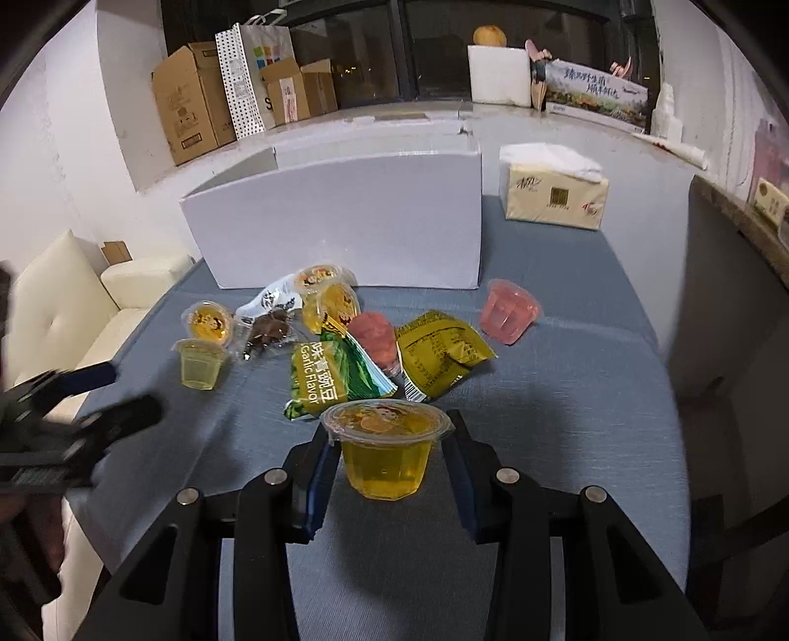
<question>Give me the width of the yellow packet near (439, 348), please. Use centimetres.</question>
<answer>4.8 centimetres.</answer>
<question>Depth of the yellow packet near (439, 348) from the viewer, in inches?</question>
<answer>6.5 inches.</answer>
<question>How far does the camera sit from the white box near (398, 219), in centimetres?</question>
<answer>21.6 centimetres.</answer>
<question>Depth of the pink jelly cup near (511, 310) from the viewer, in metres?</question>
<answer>0.194 metres.</answer>
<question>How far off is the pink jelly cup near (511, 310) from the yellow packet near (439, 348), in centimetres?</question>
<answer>6.7 centimetres.</answer>
